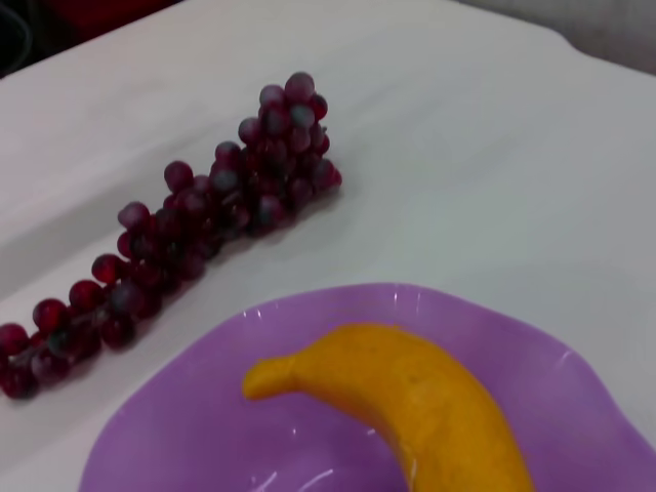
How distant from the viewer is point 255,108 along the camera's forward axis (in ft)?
1.817

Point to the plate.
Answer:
(195, 400)

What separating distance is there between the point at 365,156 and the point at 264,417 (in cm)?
25.2

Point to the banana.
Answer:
(420, 396)

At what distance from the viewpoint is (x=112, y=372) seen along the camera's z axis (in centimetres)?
35.5

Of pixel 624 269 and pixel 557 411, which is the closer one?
pixel 557 411

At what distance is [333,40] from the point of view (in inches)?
24.93

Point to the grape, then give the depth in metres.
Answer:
(205, 226), 0.392 metres

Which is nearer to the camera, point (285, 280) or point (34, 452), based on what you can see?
point (34, 452)

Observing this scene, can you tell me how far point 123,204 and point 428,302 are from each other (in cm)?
28.2

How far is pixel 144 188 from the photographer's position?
19.10 inches

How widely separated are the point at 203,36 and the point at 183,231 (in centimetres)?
37.3

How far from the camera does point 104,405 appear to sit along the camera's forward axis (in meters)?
0.339

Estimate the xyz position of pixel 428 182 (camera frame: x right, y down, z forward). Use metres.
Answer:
(0.067, -0.046, 0.443)

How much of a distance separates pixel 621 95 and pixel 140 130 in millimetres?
401

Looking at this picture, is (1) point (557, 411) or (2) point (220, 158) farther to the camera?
(2) point (220, 158)

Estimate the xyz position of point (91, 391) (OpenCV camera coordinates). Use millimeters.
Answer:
(-135, 80, 347)

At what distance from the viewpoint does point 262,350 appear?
0.286 meters

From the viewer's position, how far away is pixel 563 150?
0.450 m

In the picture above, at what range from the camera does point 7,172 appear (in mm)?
529
